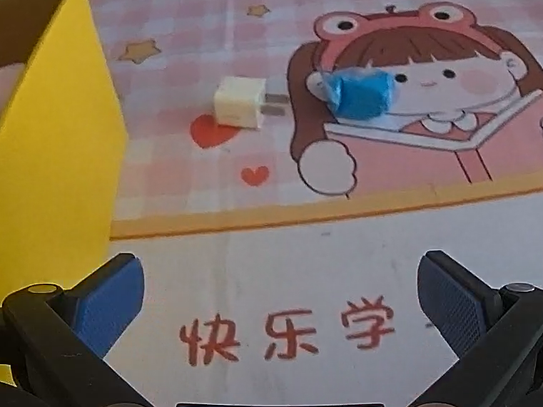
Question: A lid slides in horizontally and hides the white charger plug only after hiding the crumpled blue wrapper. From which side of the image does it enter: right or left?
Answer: Right

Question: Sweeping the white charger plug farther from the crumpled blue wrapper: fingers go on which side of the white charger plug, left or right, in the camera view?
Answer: Right

